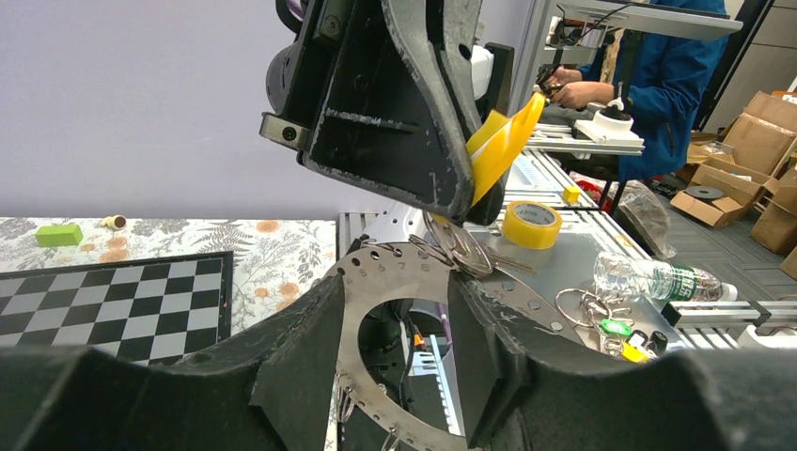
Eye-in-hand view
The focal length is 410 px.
The real-world length of the bottle at <663, 281> comes to approximately 22.7 cm.
For the bottle at <663, 281>, the width is 6.2 cm.
From the lens, the bottle at <663, 281> is about 64.7 cm away.
Judging by eye, the yellow tag at <496, 143> is 11.5 cm from the camera.
